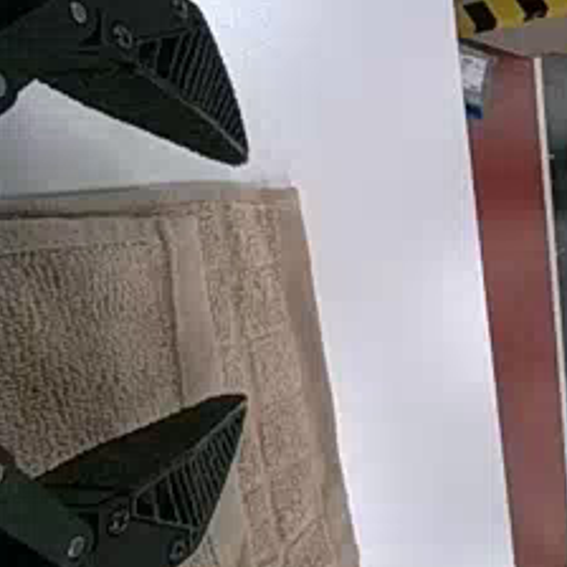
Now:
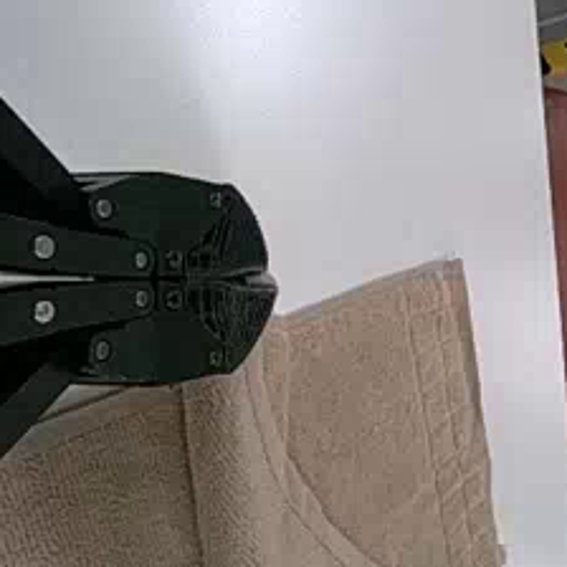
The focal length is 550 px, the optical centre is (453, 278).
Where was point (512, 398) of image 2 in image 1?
[396, 398]
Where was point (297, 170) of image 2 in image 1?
out of view
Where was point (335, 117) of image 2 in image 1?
out of view
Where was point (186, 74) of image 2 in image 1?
out of view
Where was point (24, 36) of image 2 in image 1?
out of view
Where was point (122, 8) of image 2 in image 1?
out of view
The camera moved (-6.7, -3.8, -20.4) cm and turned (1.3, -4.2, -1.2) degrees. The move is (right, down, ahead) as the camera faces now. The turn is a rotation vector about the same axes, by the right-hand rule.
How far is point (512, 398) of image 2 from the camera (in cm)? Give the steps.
Same point in image 1: (396, 398)
Lens distortion: small
With the camera's turn undone = (396, 398) rotated by (-1.3, 4.2, 1.2) degrees = (434, 410)
Shift in x = 434 − 512 = -78 px
Pixels from centre = 434 − 453 = -19 px
Depth = (focal length × move right − pixels from centre × move ahead) / shift = (550 × (-6.7) − (-19) × (-20.4)) / (-78) = (-3685 − 387.6) / (-78) = -4072.6 / (-78) = 52.2 cm
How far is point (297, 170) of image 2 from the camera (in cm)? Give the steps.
Same point in image 1: out of view, so can't triangulate
Depth ≈ 32.4 cm
